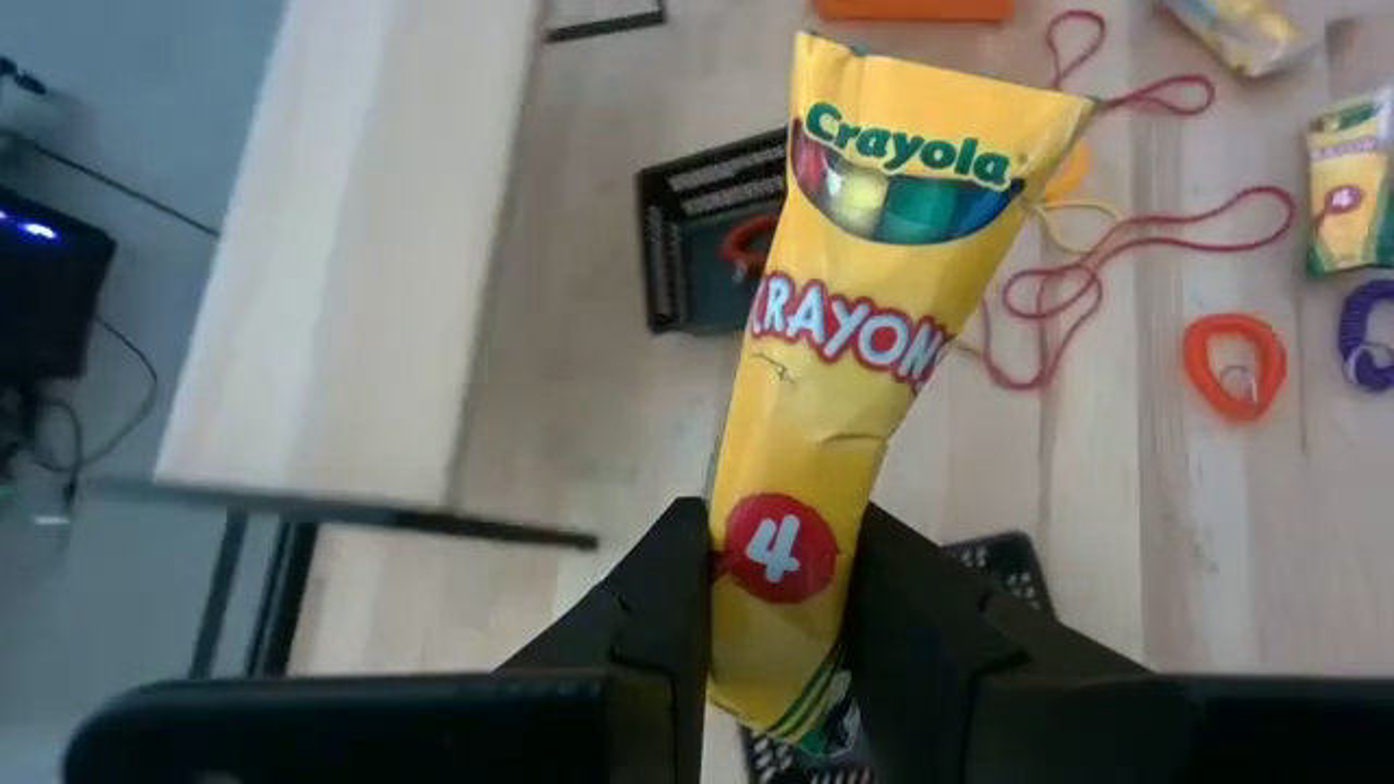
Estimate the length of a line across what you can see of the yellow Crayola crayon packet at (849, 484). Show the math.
Real span ≈ 8.7 cm
Opposite edges: (790, 741), (945, 71)
Apparent span = √((945 - 790)² + (741 - 71)²) = 688 px
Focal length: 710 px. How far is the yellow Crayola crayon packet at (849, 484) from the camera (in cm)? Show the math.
Distance from the camera = focal length × real span / apparent span = 710 × 8.7 / 688 = 9.0 cm
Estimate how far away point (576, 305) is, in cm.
49.8
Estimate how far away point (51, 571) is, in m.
1.809
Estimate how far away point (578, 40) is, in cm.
56.0
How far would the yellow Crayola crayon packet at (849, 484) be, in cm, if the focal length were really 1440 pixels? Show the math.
Distance from the camera = focal length × real span / apparent span = 1440 × 8.7 / 688 = 18.2 cm
